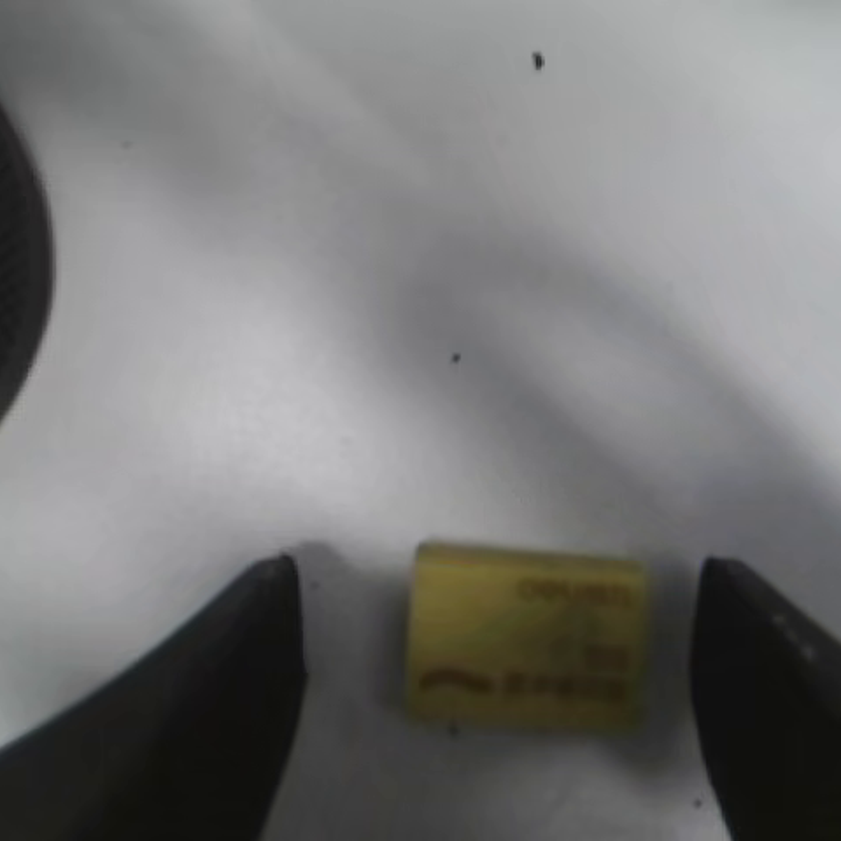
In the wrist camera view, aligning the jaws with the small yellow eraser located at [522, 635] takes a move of 0.4 cm to the right and 0.3 cm up.
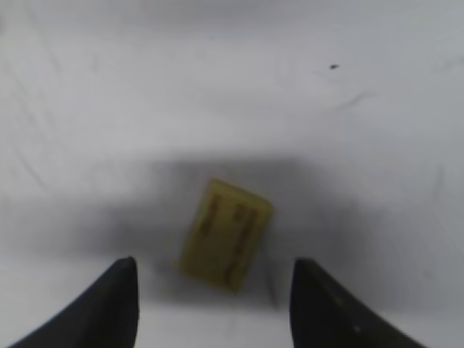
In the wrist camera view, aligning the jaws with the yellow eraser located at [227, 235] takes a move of 0.5 cm to the right and 1.0 cm up.
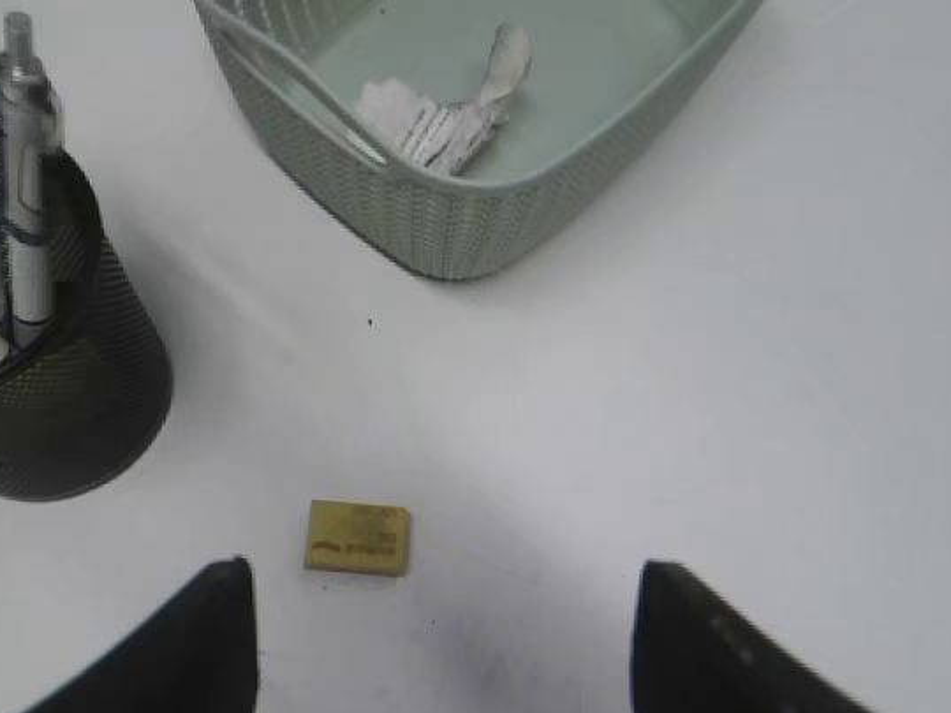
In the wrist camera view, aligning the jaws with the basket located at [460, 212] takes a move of 0.7 cm to the right and 3.3 cm up.
